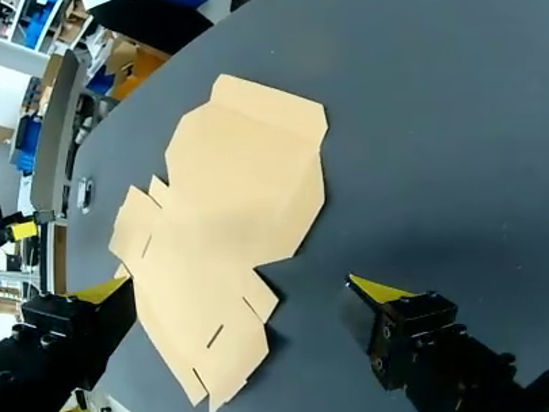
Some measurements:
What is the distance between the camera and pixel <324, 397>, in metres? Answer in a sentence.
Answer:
Pixel <324, 397> appears at a camera distance of 0.23 m.
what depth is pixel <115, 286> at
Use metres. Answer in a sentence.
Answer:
From where the picture was taken, pixel <115, 286> is about 0.09 m away.
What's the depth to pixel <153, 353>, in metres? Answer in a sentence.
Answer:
Pixel <153, 353> has a depth from the camera of 0.38 m.
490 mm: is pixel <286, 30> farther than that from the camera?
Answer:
no
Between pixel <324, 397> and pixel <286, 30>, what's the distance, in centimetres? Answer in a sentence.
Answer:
Pixel <324, 397> and pixel <286, 30> sit about 42 cm from each other.
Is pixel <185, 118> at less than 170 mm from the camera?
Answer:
no
